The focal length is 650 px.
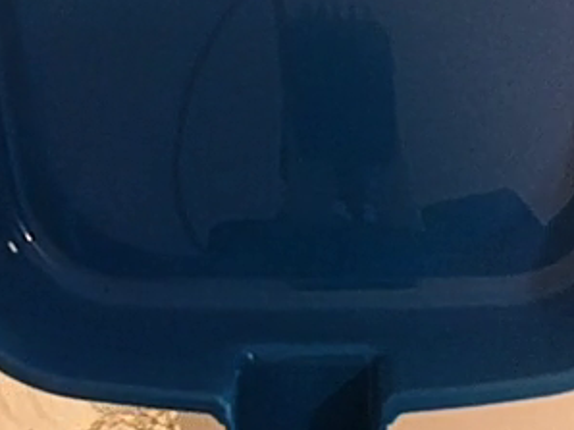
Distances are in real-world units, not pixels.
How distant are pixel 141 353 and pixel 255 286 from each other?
0.065ft

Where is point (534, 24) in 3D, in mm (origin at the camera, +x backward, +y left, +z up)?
(-86, -36, 27)

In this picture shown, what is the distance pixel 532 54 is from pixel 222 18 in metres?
0.045

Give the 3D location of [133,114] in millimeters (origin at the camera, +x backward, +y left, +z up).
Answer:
(-92, 22, 14)

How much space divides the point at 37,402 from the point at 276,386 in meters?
0.611

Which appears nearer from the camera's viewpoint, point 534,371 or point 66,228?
point 534,371

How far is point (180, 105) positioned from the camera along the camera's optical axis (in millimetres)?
91

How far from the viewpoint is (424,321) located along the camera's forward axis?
88 mm

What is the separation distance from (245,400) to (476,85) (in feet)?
0.174

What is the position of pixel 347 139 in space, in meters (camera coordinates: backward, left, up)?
(-0.090, -0.008, 0.010)

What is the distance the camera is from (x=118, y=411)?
74.4cm

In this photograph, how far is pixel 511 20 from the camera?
86 mm

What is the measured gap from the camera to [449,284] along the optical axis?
92mm

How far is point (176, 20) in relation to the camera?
0.291 ft

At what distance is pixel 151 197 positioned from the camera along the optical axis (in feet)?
0.307

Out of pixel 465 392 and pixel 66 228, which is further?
pixel 66 228

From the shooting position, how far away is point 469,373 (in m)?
0.076

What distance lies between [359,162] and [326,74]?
0.043 ft

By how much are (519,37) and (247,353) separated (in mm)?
58

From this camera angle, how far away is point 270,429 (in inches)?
3.12
